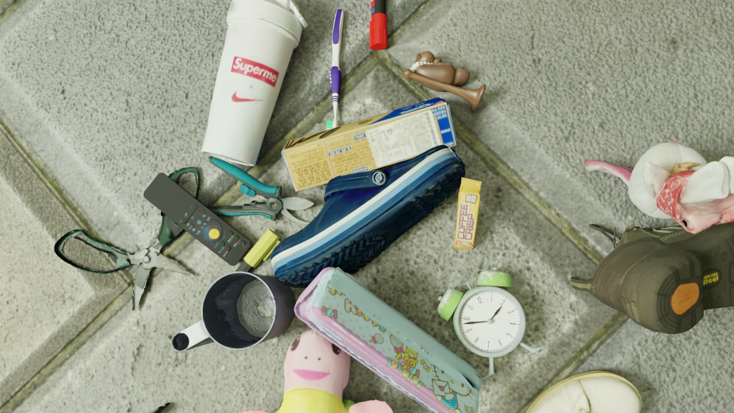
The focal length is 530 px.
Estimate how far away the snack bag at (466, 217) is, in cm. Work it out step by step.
Opposite edges: (470, 178), (465, 248)
Physical size across the line of sight ~ 8.2 cm
Size in pixels = sqrt((470 - 465)**2 + (248 - 178)**2) = 70 px
Distance = focal length * physical size / size in pixels = 530 * 8.2 / 70 = 62.1 cm
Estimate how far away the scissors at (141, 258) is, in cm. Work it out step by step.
Opposite edges: (56, 254), (199, 172)
Physical size across the line of sight ~ 21.8 cm
Size in pixels = sqrt((199 - 56)**2 + (254 - 172)**2) = 165 px
Distance = focal length * physical size / size in pixels = 530 * 21.8 / 165 = 70.0 cm
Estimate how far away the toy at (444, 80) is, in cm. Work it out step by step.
Opposite edges: (414, 63), (482, 96)
Physical size across the line of sight ~ 9.5 cm
Size in pixels = sqrt((482 - 414)**2 + (96 - 63)**2) = 76 px
Distance = focal length * physical size / size in pixels = 530 * 9.5 / 76 = 66.2 cm
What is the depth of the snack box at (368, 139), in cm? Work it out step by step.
Opposite edges: (286, 168), (451, 120)
Physical size across the line of sight ~ 21.2 cm
Size in pixels = sqrt((451 - 286)**2 + (168 - 120)**2) = 172 px
Distance = focal length * physical size / size in pixels = 530 * 21.2 / 172 = 65.3 cm
